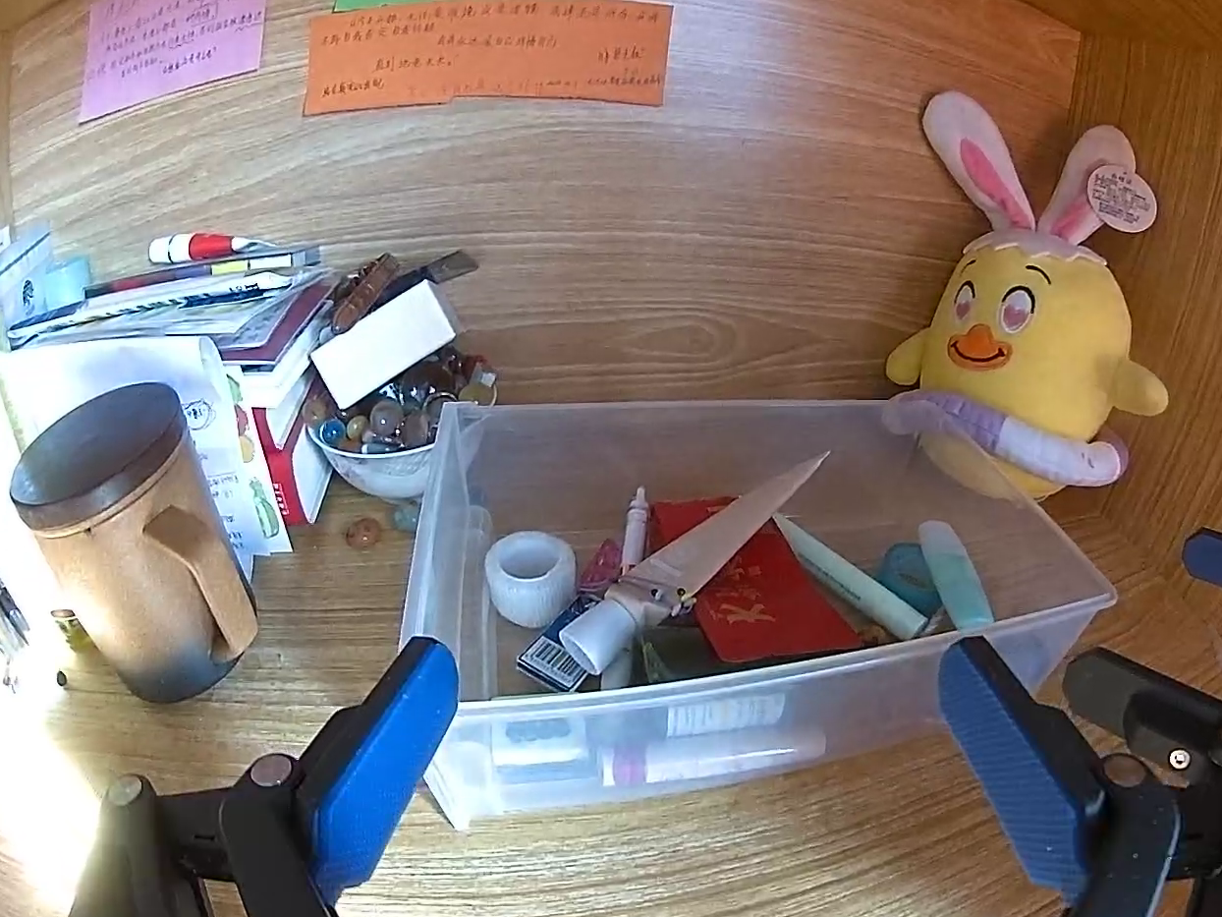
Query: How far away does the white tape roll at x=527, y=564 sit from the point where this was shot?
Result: 25.6 centimetres.
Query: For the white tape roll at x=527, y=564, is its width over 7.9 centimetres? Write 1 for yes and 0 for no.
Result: 0
